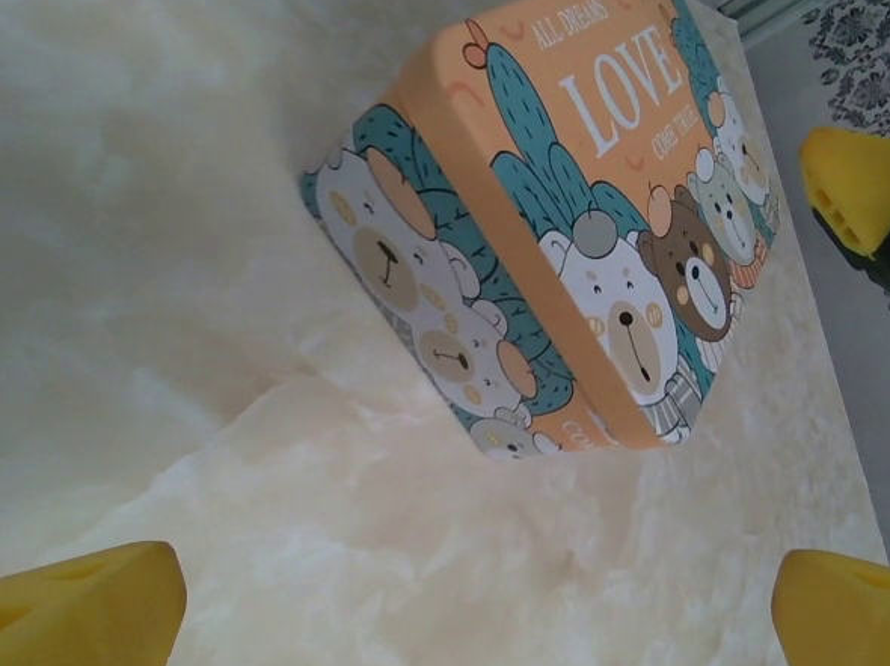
the orange picture tin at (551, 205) forward separation from the fingertips along the gripper's pointing direction:
9 cm
left-right and up-down from the gripper axis to the orange picture tin:
right: 2 cm, up: 4 cm
